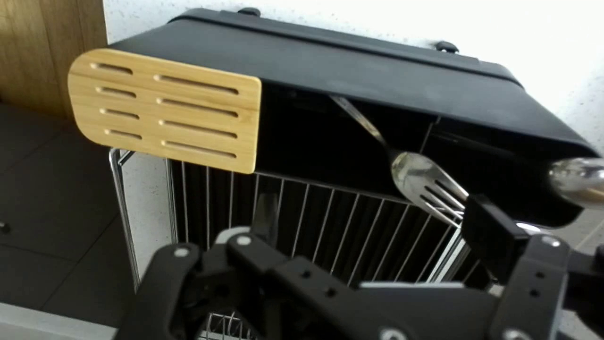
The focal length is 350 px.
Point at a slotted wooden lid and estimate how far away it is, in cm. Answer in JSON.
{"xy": [162, 107], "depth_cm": 19.4}
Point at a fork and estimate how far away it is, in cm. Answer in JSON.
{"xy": [424, 182], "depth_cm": 21.0}
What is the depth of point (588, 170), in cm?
18.7
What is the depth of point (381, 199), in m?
0.346
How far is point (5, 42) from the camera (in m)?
1.272
